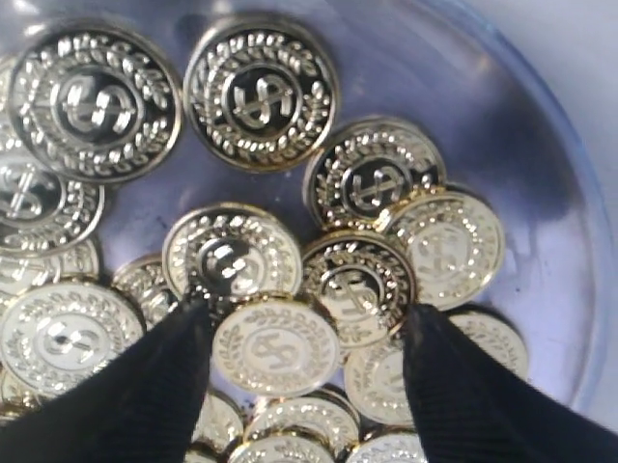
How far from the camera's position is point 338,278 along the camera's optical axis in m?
0.12

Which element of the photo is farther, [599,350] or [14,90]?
[599,350]

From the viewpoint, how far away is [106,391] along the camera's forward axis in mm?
76

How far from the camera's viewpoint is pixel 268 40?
0.335ft

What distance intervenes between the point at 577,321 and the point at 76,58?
0.14m

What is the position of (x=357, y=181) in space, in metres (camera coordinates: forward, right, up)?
(0.116, 0.012, 0.007)

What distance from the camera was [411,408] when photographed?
0.371ft

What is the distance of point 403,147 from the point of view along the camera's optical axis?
4.48 inches

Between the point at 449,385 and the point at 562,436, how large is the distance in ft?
0.08

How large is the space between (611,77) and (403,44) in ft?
0.18

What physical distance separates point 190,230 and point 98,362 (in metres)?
0.04

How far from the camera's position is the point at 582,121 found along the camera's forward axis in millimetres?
120

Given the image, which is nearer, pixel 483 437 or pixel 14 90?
pixel 483 437

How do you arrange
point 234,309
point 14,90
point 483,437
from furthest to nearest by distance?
point 234,309, point 14,90, point 483,437

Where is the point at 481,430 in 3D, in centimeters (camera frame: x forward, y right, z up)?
(7.5, 2.7, -3.4)

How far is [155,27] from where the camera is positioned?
0.330ft

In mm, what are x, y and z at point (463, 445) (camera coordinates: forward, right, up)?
(82, 27, -40)

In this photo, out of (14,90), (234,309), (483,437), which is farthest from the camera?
(234,309)

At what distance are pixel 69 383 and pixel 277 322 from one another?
56 millimetres

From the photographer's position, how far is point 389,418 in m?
0.14

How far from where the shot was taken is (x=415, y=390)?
0.11 metres

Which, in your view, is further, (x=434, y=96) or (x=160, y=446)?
(x=434, y=96)

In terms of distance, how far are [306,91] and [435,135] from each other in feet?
0.11
